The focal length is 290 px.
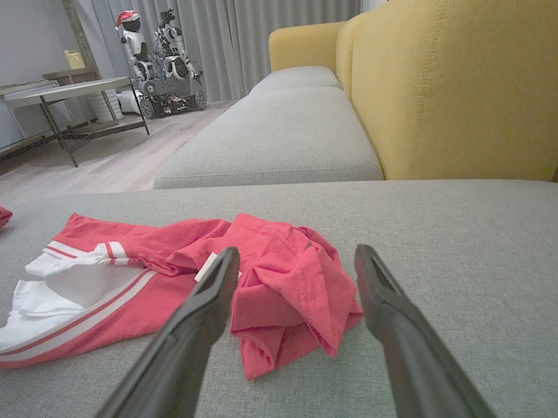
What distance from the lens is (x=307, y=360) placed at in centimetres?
20.4

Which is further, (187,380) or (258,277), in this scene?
(258,277)

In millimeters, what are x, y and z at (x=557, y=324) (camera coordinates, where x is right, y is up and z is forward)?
(218, -90, 200)

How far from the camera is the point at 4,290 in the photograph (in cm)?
31.6

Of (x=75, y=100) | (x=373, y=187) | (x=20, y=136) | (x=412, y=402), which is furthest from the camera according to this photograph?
(x=75, y=100)

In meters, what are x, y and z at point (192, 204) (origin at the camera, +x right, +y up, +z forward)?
(-0.132, 0.006, 0.448)

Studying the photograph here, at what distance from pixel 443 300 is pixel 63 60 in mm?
3995

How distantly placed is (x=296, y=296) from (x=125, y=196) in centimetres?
45.9

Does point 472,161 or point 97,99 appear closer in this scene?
point 472,161

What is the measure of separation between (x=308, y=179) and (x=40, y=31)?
11.698 feet

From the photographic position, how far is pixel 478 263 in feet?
0.871

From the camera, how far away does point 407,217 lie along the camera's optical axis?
347 millimetres

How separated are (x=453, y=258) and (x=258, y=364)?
215mm

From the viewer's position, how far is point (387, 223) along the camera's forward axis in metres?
0.338

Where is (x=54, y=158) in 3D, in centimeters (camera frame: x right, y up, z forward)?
(-170.6, 38.0, 225.6)

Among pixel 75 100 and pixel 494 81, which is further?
pixel 75 100

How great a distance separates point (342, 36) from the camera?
1.936 m

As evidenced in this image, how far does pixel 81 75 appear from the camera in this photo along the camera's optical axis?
9.016ft

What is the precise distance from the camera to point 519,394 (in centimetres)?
16.5

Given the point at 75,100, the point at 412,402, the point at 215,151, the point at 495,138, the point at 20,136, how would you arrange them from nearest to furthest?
the point at 412,402 < the point at 495,138 < the point at 215,151 < the point at 20,136 < the point at 75,100

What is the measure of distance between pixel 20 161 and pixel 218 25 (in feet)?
7.981

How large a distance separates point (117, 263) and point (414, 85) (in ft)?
1.763

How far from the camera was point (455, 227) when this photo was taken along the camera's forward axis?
12.52 inches
